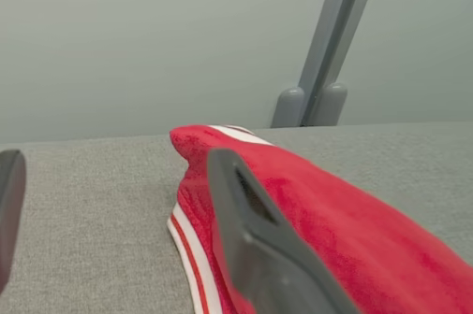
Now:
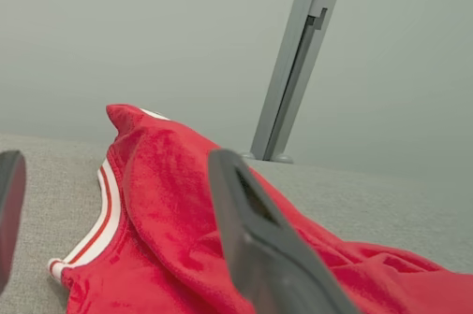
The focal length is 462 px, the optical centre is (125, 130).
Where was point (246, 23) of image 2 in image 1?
out of view
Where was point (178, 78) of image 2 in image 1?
[212, 13]
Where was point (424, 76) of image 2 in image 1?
out of view
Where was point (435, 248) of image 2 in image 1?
out of view
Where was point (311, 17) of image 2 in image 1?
out of view
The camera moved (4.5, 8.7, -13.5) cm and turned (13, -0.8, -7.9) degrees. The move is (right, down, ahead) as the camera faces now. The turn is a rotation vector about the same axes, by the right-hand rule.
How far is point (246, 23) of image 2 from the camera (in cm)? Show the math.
Match in image 1: out of view, so can't triangulate
Depth ≈ 70.7 cm
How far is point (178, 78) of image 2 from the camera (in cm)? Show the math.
Match in image 1: (212, 13)
Lens distortion: small
Corrected for the turn = (212, 13) rotated by (-13, 0.8, 7.9) degrees = (224, 133)
Disparity in y = 133 - 78 = 55 px
Pixels from centre = 133 - 130 = 3 px
Depth = (focal length * move down - pixels from centre * move ahead) / disparity = (462 * 8.7 - 3 * (-13.5)) / 55 = (4019.4 - (-40.5)) / 55 = 4059.9 / 55 = 73.8 cm
